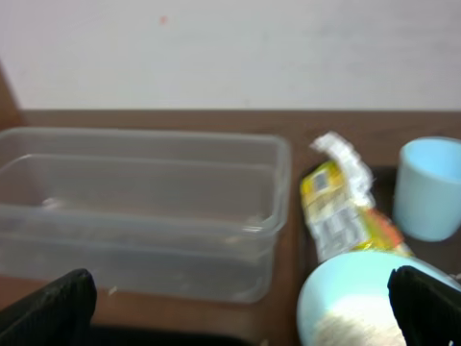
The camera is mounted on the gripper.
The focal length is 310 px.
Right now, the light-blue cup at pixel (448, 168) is 0.302 metres from the gripper tips.
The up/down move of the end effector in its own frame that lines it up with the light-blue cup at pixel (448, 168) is 0.061 metres down.
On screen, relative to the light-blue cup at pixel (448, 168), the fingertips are lower.
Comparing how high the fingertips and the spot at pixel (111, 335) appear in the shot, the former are higher.
